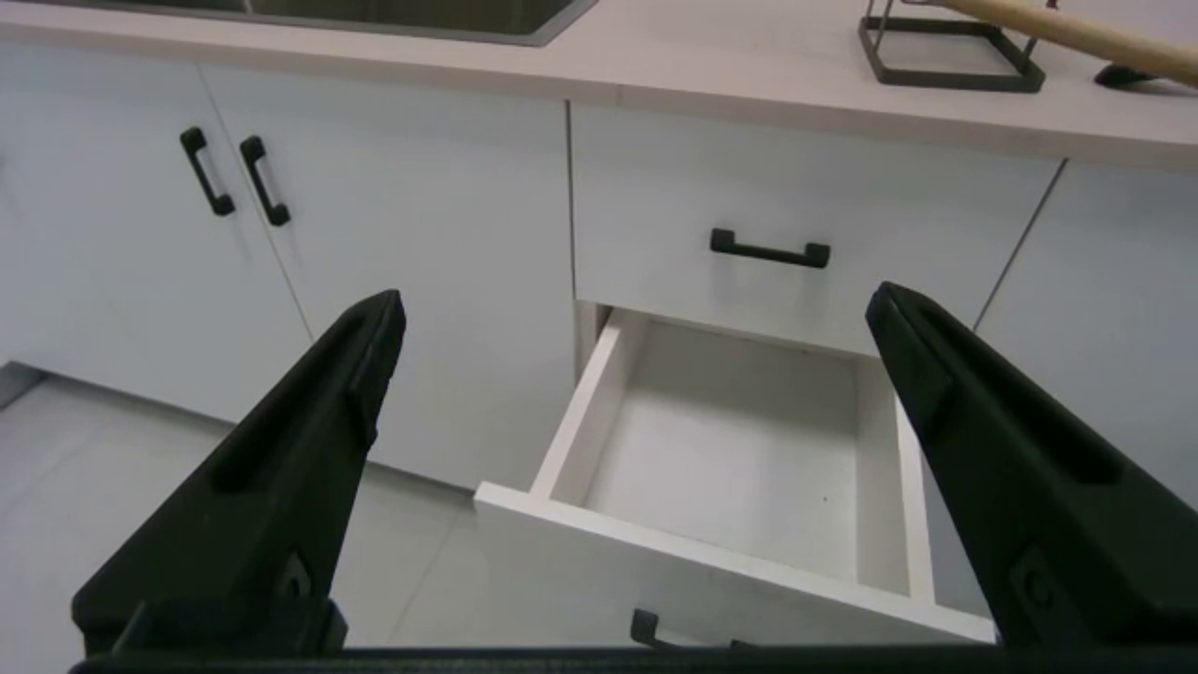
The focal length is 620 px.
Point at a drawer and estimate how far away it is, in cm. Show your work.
Pixel: (918, 212)
Edges: (575, 211), (1006, 262)
Apparent span = √((1006 - 575)² + (262 - 211)²) = 434 px
Physical span ≈ 37.0 cm
Distance = focal length × physical span / apparent span = 620 × 37.0 / 434 = 52.9 cm
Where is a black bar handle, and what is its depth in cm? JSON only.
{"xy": [813, 259], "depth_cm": 52.5}
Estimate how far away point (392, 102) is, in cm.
56.2
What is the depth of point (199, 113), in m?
0.64
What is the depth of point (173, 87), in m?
0.62
